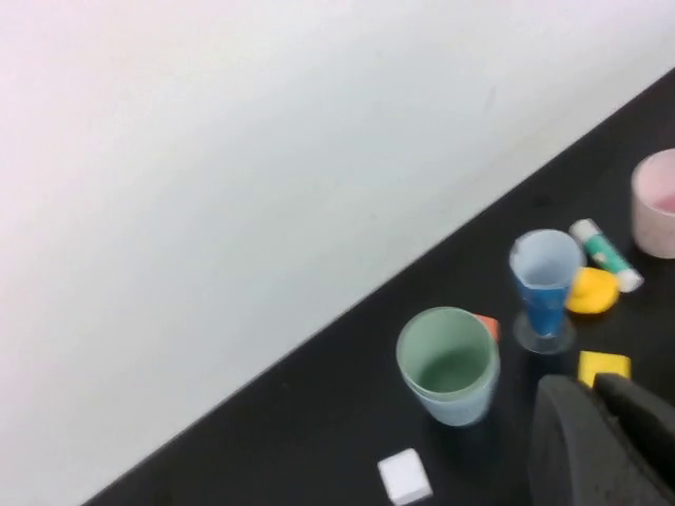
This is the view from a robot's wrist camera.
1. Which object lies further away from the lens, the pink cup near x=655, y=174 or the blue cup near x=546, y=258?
The pink cup
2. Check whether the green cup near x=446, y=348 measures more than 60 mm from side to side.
Yep
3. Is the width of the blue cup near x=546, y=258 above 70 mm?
Nope
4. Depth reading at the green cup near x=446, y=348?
590 mm
